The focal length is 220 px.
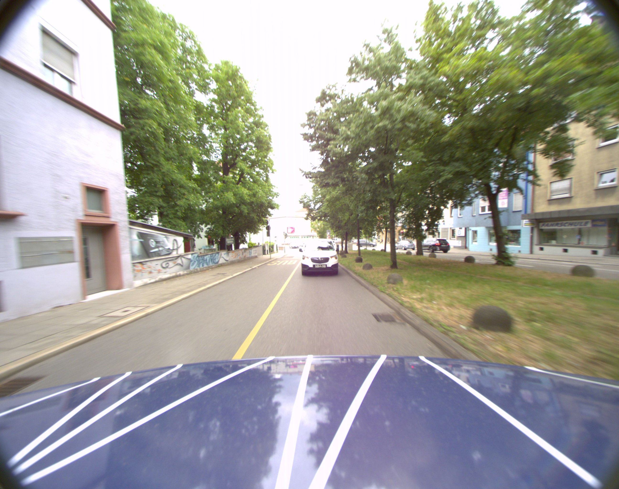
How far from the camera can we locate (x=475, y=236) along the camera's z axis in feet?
82.1

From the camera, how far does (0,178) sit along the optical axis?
4606mm

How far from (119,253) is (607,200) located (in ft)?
85.0

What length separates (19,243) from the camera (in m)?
4.88

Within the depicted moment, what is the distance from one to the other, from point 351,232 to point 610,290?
19811mm

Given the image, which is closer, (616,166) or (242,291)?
(242,291)

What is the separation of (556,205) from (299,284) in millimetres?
20956

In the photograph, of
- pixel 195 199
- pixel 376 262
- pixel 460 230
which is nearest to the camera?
pixel 376 262

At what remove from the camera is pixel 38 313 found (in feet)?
17.0

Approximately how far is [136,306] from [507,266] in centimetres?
1368

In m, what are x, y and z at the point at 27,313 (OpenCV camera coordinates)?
(-6.49, 1.53, 4.98)

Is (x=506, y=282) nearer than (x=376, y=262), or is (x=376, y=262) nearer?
(x=506, y=282)

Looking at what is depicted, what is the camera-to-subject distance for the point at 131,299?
675cm

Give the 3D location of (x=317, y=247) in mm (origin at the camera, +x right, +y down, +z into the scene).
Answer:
(395, 39, 13340)

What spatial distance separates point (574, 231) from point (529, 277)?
15853 mm

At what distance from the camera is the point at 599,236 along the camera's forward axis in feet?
48.1

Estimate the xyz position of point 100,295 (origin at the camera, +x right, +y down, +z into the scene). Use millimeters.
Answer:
(-6811, 1580, 7041)

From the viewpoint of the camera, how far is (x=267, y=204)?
19.1m

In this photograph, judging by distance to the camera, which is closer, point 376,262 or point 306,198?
point 376,262

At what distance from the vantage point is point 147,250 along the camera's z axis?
9.02m

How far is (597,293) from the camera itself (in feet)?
16.1

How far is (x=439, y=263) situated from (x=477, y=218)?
18394mm

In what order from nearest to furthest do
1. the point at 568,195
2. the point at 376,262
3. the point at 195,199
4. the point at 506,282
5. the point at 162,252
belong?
the point at 506,282
the point at 162,252
the point at 376,262
the point at 195,199
the point at 568,195
